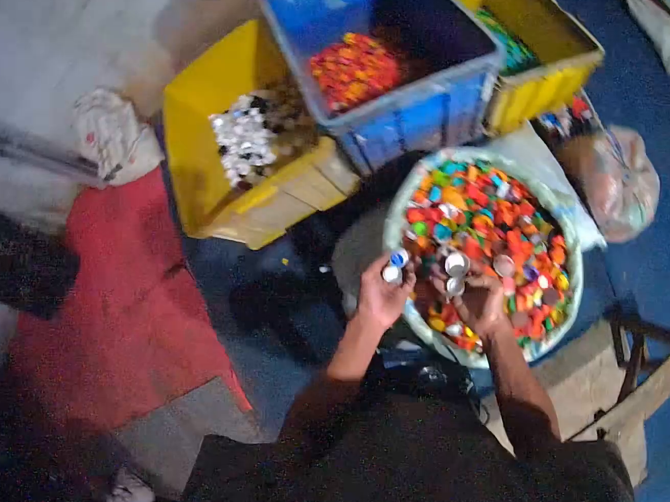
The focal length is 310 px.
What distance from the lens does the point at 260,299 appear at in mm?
1517

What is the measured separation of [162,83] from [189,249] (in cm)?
93.1

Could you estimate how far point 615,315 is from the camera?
3.514 feet

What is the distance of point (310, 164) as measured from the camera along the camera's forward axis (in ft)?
2.261

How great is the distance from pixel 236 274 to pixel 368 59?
1.156 meters

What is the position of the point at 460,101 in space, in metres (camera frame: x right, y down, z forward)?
(0.275, -0.339, 0.607)

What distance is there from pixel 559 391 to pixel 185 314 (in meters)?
1.975

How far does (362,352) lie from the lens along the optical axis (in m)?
0.449

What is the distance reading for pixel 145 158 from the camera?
1.508 meters

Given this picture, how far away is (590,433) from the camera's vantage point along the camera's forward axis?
0.591 m

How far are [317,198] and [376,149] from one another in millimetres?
231

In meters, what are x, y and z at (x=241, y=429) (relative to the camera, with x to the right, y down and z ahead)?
(-0.528, 0.956, 1.447)

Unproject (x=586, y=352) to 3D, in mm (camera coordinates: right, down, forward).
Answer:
(1184, 494, 1077)

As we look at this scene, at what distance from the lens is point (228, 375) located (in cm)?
154.2

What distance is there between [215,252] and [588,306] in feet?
6.329

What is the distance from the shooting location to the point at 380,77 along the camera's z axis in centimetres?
90.4

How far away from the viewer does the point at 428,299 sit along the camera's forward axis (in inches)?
23.84
